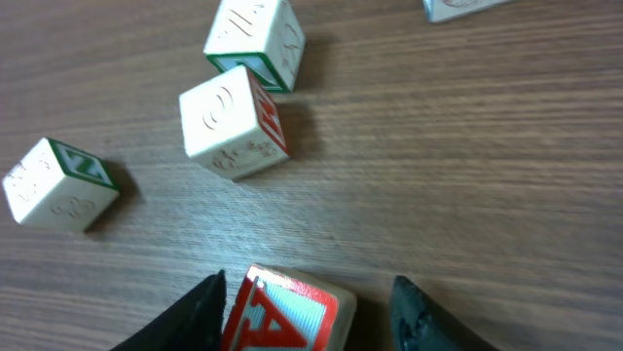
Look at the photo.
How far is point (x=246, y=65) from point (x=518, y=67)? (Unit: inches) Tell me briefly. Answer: The Euclidean distance from point (x=246, y=65) to point (x=518, y=67) measures 4.2 inches.
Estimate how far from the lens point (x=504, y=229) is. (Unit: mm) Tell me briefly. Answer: The distance from the camera to point (x=504, y=229) is 103 millimetres.
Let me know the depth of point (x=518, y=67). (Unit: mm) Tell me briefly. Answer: Point (x=518, y=67) has a depth from the camera of 118 millimetres.
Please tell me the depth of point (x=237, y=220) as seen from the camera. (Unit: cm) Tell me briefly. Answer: Point (x=237, y=220) has a depth from the camera of 13.6 centimetres.
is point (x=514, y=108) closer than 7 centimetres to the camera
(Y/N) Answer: N
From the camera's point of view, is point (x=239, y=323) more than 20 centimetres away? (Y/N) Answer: N
